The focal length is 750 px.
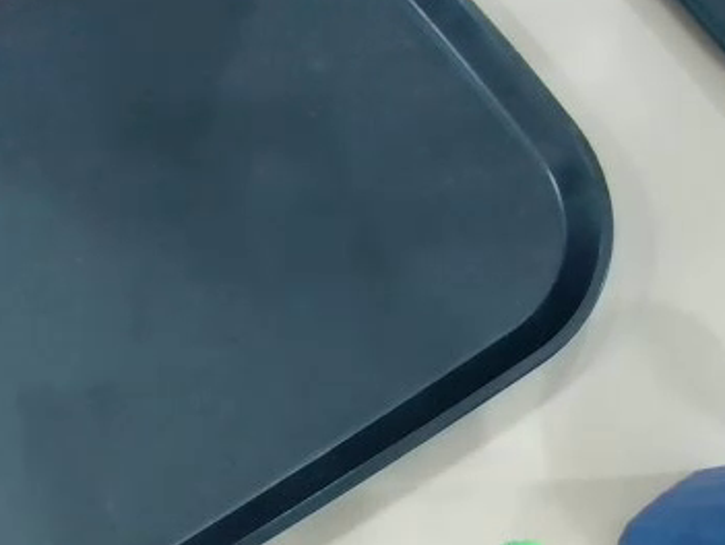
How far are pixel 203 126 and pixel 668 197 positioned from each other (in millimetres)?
174

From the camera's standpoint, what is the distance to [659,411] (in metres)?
0.246

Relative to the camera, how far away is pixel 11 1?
0.936ft

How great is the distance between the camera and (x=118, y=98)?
0.891 feet

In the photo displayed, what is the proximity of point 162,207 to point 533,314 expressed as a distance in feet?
0.443

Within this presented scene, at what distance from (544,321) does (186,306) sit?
121mm

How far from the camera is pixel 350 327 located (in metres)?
0.250

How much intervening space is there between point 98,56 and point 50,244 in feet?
0.259

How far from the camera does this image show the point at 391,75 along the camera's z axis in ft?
0.894

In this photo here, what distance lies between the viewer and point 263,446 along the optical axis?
24.0cm

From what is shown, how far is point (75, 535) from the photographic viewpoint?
23.2cm

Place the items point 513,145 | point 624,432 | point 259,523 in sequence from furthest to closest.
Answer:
point 513,145, point 624,432, point 259,523

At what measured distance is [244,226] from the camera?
259mm

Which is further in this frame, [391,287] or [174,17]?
[174,17]

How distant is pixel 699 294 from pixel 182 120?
199 mm

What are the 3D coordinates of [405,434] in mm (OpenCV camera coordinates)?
(14, 50, 231)

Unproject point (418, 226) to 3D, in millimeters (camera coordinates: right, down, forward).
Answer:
(19, -16, 258)

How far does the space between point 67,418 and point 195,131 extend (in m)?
0.114

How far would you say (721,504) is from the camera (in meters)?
0.175

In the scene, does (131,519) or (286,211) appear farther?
(286,211)

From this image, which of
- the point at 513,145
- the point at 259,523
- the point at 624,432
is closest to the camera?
the point at 259,523

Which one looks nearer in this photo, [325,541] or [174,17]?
[325,541]

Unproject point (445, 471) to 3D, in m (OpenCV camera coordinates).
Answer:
(0.028, 0.066, 0.242)
